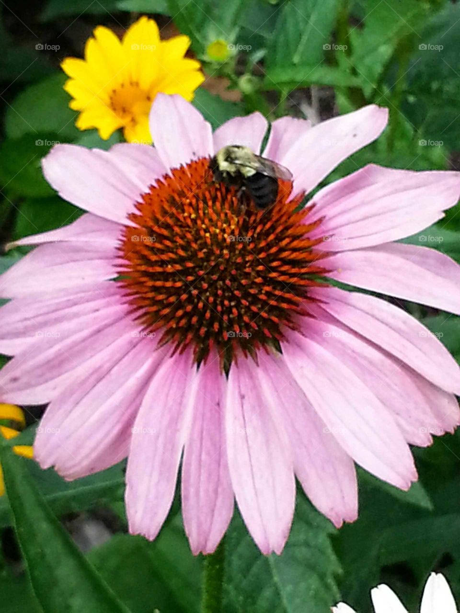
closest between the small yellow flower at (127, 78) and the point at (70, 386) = point at (70, 386)
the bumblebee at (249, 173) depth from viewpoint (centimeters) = 21
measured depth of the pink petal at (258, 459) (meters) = 0.19
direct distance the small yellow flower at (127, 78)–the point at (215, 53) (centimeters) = 4
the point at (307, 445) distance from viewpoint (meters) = 0.20
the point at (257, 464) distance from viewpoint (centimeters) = 19
